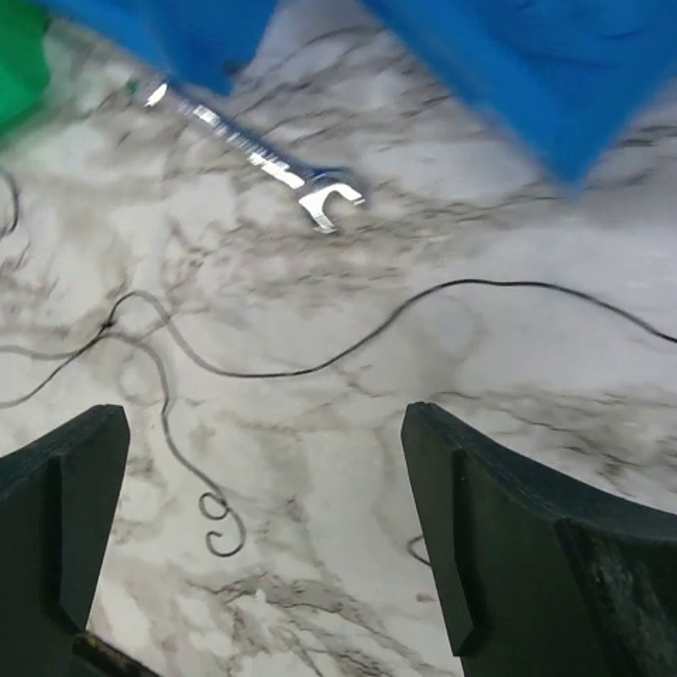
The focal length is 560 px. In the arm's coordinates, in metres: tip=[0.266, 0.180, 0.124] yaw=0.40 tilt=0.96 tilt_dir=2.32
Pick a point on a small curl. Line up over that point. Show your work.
Small curl: pixel (243, 533)
Going straight down, the gripper lands at: (380, 385)
Gap right in the image ≈ -0.073 m
Gap up in the image ≈ -0.077 m
Image right, in the arm's axes = (cos(yaw), sin(yaw)) = (cos(0.40), sin(0.40)) = (0.921, 0.389)
Image up, in the arm's axes = (-sin(yaw), cos(yaw)) = (-0.389, 0.921)
Move = gap right · image right + gap up · image up = -0.073 · (0.921, 0.389) + (-0.077) · (-0.389, 0.921) = (-0.037, -0.099) m
New position = tip + move = (0.266, 0.180) + (-0.037, -0.099) = (0.229, 0.081) m
Distance to move = √((-0.037)² + (-0.099)²) = 0.106 m
Lined up to begin with (within 0.02 m)? 0.106 ≥ 0.02, so no
